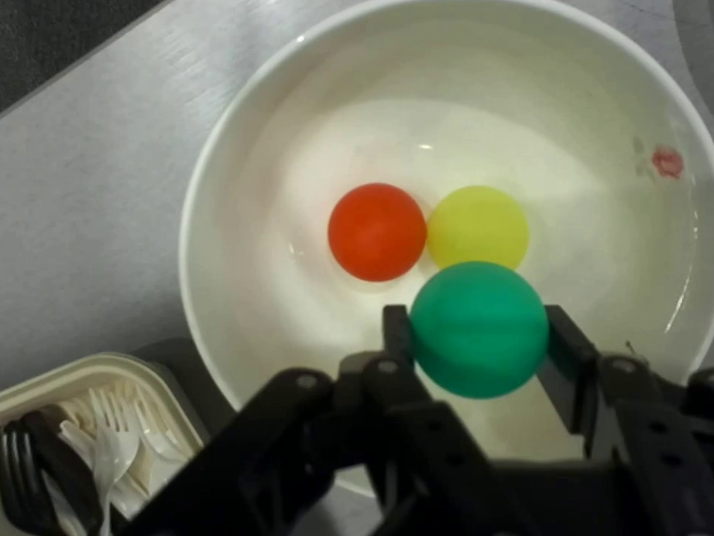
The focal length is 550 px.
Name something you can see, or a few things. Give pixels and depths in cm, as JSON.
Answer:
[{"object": "green ball", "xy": [477, 316], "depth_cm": 15.0}, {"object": "orange-red ball", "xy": [378, 232], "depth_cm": 21.0}, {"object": "yellow ball", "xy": [480, 223], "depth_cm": 20.8}]

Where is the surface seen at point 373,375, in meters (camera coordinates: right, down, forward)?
(0.004, 0.024, 0.123)

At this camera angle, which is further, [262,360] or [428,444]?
[262,360]

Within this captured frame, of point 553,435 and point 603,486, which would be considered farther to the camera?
point 553,435

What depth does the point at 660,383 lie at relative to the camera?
0.13 metres

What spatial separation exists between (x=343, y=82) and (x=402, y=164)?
4.8 centimetres

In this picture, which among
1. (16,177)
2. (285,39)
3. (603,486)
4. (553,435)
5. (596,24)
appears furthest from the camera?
(16,177)

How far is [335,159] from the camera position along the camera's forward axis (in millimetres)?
227

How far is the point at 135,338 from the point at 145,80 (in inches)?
5.04

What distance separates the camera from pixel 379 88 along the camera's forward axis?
0.681 ft

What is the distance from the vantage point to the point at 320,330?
24.2cm

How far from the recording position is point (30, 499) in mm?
292

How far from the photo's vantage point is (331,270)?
0.796 feet

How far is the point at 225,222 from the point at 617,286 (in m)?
0.15

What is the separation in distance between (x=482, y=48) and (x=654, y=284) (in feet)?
0.34

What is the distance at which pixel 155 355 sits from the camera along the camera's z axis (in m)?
0.29

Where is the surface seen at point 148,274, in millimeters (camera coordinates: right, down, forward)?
(-103, 3, 273)

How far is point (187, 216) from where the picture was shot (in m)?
0.18
